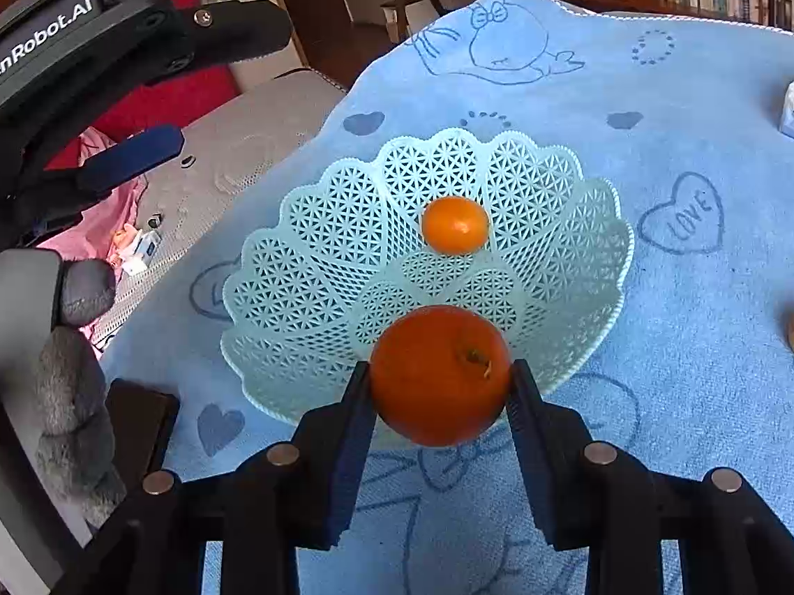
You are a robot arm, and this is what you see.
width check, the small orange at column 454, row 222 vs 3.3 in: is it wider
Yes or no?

No

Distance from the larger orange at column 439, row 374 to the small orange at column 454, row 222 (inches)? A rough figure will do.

Around 6 in

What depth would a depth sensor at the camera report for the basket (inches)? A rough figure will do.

Around 11 in

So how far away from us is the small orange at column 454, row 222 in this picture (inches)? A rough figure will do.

Around 10 in

